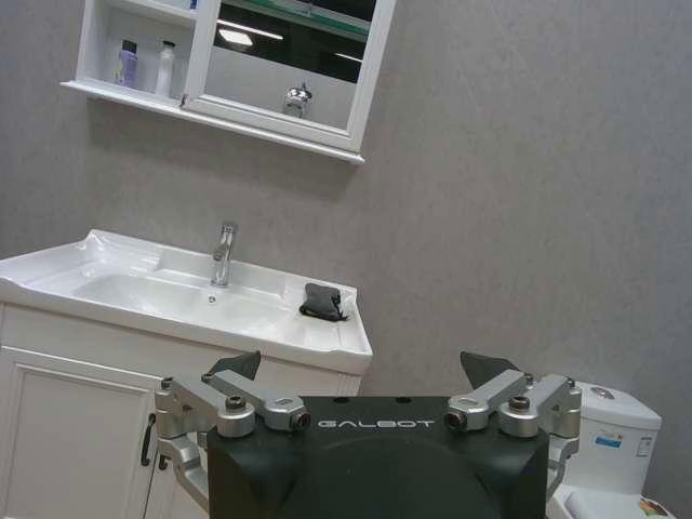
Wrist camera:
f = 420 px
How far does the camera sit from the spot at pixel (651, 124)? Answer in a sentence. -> It's about 1.29 metres away.
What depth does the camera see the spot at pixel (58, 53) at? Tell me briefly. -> About 1.16 metres from the camera.
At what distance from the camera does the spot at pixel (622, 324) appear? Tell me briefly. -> 1.41 metres, roughly.
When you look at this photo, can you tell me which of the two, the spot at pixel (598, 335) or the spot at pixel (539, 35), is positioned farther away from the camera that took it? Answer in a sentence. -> The spot at pixel (598, 335), it's more distant.
